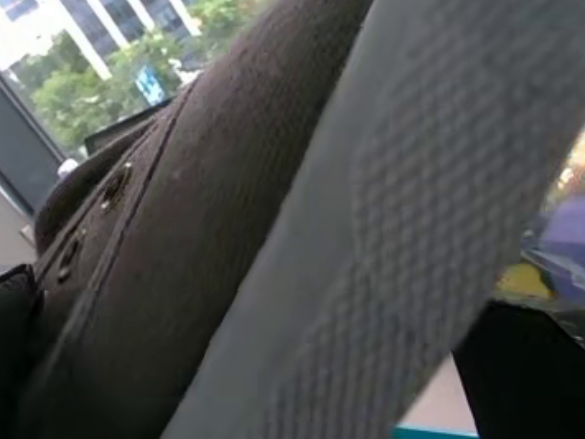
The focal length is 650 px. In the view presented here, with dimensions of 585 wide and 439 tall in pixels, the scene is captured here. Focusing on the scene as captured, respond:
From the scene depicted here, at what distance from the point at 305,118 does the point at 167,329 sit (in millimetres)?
28

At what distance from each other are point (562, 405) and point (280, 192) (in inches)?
1.56

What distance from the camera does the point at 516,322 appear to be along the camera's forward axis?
85 millimetres

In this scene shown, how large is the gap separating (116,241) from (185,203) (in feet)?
0.042

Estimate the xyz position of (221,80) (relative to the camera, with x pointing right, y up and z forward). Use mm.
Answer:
(-9, 18, 86)

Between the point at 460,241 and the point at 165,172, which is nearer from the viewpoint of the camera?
the point at 460,241

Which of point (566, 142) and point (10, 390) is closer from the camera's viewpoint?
point (566, 142)

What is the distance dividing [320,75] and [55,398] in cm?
5.1

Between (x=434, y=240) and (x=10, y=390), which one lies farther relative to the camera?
(x=10, y=390)

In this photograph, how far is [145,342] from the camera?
0.242ft

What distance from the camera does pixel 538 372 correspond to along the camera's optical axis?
80 millimetres

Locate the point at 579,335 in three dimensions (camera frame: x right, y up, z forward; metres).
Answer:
(0.031, -0.013, 0.076)

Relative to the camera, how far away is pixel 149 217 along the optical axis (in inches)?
3.23

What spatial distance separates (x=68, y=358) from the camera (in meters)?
0.080

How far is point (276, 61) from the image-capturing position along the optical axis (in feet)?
0.255

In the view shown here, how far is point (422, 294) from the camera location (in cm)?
6.3

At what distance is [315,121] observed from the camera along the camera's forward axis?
2.78 inches

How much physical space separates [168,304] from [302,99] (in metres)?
0.027

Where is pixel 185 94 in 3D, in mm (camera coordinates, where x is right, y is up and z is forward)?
(-16, 18, 95)

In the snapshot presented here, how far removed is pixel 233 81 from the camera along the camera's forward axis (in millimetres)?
83
